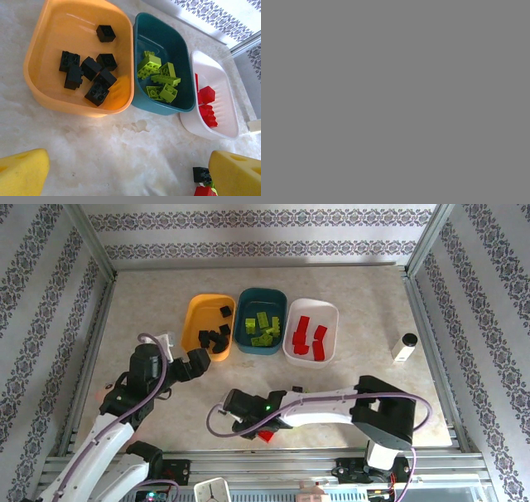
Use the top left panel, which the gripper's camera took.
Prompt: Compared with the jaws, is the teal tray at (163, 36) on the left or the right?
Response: right

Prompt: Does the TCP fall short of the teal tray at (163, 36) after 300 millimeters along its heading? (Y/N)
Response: Y

